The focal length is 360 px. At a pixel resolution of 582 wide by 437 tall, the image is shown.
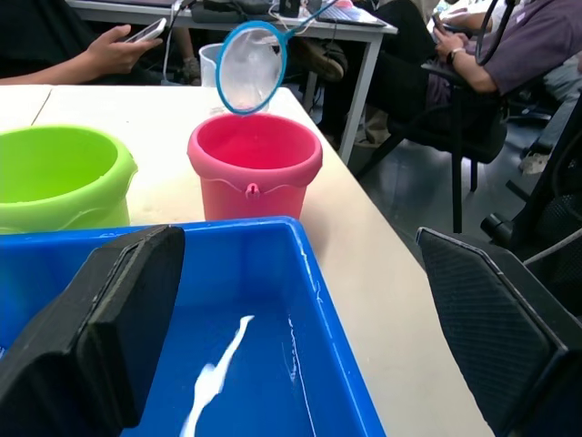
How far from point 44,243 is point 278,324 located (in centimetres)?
15.2

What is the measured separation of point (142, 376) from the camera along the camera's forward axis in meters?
0.068

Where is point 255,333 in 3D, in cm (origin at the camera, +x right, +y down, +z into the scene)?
(-2.2, 7.6, 23.4)

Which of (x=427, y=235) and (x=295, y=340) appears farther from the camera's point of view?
(x=295, y=340)

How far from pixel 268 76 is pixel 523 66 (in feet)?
3.012

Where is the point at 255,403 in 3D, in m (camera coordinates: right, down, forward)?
(-0.019, 0.106, 0.202)

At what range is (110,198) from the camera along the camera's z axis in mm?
235

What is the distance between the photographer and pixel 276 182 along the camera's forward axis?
0.262 meters

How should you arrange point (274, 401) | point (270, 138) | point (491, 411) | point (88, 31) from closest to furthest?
point (491, 411), point (274, 401), point (270, 138), point (88, 31)

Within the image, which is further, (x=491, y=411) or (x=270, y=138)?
(x=270, y=138)

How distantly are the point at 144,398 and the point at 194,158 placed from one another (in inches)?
8.76

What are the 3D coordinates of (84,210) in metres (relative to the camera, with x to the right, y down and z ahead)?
(-0.130, -0.005, 0.224)

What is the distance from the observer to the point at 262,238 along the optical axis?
22.7 centimetres

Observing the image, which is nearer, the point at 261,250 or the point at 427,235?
the point at 427,235

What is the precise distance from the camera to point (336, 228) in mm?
373

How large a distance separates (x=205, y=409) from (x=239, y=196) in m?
0.140

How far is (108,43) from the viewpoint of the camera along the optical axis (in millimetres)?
809

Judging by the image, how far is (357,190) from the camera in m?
0.435

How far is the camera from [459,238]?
83mm

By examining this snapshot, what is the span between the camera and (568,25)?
89.3 cm

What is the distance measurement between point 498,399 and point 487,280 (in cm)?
2.2

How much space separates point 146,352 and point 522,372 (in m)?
0.070

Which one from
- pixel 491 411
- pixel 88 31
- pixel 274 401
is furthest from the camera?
pixel 88 31
